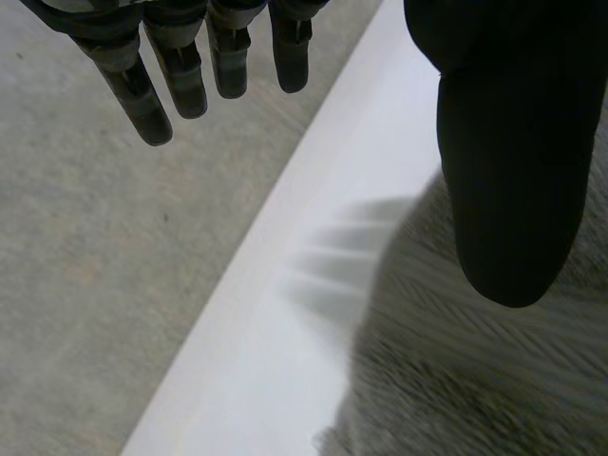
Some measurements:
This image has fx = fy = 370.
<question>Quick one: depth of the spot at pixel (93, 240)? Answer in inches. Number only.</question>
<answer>17.1</answer>
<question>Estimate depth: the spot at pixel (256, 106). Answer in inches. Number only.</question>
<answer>20.1</answer>
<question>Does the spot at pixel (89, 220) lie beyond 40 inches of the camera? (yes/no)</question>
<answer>no</answer>
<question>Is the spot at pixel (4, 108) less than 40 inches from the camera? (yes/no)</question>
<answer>yes</answer>
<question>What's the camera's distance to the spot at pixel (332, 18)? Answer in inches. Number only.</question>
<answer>21.9</answer>
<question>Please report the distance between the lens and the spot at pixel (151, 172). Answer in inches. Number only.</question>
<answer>18.0</answer>
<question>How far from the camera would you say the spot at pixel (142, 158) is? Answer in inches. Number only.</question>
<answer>17.9</answer>
